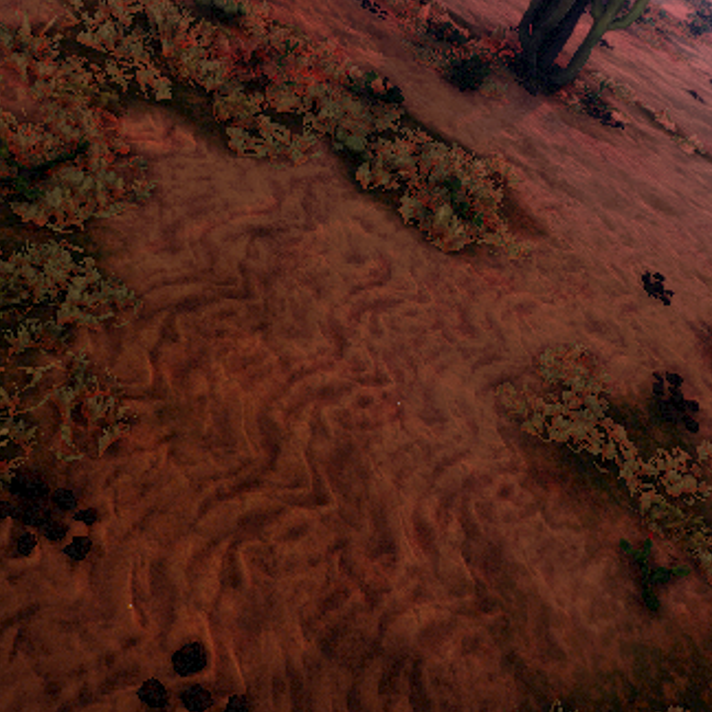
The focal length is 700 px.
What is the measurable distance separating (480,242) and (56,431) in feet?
17.6

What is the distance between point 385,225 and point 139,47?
3.59m

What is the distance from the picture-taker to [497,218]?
886 cm

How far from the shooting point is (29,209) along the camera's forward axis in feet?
18.8

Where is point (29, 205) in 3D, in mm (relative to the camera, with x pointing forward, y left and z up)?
(5719, 2680, 1261)

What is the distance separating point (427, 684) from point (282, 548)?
1236 mm

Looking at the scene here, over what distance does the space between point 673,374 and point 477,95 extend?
6.06 meters

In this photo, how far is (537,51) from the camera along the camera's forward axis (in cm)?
1381

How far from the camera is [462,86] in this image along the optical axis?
11.5m

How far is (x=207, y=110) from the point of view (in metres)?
7.86

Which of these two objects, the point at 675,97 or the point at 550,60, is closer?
the point at 550,60

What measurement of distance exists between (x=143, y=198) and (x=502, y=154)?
5.94 meters

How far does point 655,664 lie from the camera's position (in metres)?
5.62

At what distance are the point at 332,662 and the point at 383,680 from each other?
354 mm

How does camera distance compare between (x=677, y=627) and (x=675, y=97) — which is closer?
(x=677, y=627)

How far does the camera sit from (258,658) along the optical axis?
4410 millimetres

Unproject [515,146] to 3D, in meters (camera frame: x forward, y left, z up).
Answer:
(10.97, -2.58, 3.42)

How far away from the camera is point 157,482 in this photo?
481cm

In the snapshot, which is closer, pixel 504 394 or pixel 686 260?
pixel 504 394

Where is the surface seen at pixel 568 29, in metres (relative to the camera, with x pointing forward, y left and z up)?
(13.01, -4.16, 6.42)

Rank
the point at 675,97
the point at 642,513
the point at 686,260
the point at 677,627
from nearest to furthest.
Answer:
the point at 677,627, the point at 642,513, the point at 686,260, the point at 675,97

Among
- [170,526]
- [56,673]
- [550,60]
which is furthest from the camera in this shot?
[550,60]

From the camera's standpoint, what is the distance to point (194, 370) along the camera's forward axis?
5.51 m
